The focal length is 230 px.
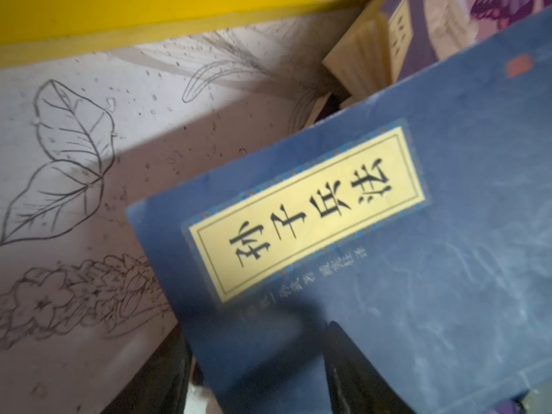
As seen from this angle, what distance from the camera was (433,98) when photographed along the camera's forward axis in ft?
0.31

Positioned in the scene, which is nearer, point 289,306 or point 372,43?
point 289,306

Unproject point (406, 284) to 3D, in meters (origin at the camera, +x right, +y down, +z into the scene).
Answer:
(0.052, 0.029, 0.099)

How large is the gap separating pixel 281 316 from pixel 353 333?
31 mm

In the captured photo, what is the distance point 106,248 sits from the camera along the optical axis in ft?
0.33

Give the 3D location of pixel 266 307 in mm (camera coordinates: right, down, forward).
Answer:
(-4, 36, 91)

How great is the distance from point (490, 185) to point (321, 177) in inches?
2.77

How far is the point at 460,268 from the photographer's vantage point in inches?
4.07

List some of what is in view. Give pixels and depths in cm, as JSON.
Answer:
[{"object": "book", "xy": [442, 251], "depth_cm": 10.2}]

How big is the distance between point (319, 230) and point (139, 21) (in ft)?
0.40

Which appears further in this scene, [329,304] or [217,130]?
[217,130]

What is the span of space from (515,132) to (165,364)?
151 mm

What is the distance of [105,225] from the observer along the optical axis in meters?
0.10

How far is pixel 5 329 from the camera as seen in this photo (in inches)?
3.14

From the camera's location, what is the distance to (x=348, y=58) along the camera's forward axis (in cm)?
15.2

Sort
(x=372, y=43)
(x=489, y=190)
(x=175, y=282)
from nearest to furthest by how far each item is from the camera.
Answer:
1. (x=175, y=282)
2. (x=489, y=190)
3. (x=372, y=43)

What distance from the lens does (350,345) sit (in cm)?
8.0

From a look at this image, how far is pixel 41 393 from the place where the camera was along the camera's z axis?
84 mm
